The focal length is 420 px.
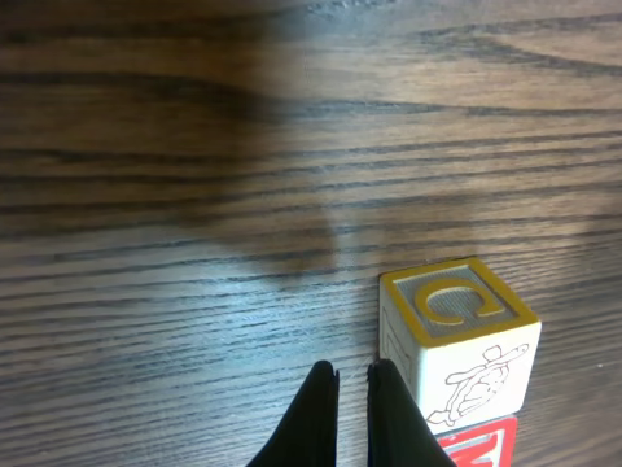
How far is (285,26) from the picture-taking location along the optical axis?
3.18 inches

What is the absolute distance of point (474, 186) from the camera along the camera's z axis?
10.5 cm

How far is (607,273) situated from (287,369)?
4.22 inches

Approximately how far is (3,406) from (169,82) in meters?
0.09

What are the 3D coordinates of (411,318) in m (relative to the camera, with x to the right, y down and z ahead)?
(0.023, 0.020, 0.096)

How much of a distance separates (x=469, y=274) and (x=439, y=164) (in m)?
0.03

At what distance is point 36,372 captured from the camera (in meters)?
0.11

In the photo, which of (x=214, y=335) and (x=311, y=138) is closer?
(x=311, y=138)

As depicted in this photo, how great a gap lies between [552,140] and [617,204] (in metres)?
0.04

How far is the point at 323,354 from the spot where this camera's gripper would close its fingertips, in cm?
2.8

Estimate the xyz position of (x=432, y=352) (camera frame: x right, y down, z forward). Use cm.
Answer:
(2.6, 2.5, 8.8)

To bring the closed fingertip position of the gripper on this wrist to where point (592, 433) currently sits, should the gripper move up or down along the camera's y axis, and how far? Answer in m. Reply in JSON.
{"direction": "down", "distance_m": 0.056}

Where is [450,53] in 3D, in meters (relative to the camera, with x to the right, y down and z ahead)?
(0.030, -0.039, 0.088)

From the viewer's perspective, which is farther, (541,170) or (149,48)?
(541,170)

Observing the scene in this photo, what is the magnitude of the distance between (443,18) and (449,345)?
0.224 ft

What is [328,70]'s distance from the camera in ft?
0.28

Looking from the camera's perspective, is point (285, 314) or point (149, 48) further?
point (285, 314)

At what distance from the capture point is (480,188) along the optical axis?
105 millimetres

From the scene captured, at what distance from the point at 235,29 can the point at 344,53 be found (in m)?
0.02

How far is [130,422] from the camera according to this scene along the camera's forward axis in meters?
0.12

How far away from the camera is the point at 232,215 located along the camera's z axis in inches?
3.82

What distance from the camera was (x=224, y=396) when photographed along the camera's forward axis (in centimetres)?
12.3

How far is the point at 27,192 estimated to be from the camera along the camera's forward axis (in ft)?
0.29

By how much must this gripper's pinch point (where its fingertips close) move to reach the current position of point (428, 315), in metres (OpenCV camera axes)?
(0.020, -0.015, 0.001)

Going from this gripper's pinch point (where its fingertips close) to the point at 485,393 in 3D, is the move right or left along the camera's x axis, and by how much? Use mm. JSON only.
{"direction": "right", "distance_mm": 34}
